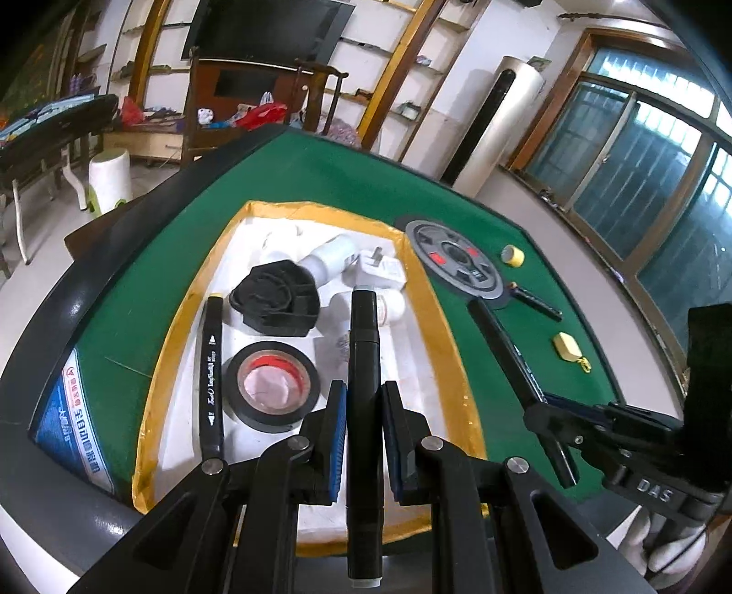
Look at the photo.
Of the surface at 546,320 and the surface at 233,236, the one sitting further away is the surface at 546,320.
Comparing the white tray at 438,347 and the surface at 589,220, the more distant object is the surface at 589,220.
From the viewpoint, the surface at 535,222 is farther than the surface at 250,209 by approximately 121.7 centimetres.
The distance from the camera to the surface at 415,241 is 40.8 centimetres.
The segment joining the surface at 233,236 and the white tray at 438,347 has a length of 21.0 centimetres.
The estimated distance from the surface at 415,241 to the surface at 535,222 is 156.8 centimetres.
